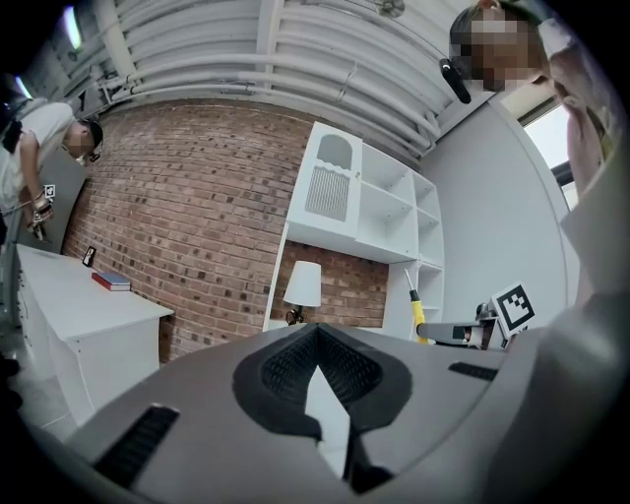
* **distance point (x=209, y=260) to the screwdriver at pixel (x=416, y=311) (cm):** 91.8
* **the screwdriver at pixel (x=416, y=311) observed depth (cm):** 22.9
* **depth reading for point (x=209, y=260) (cm):** 72.4
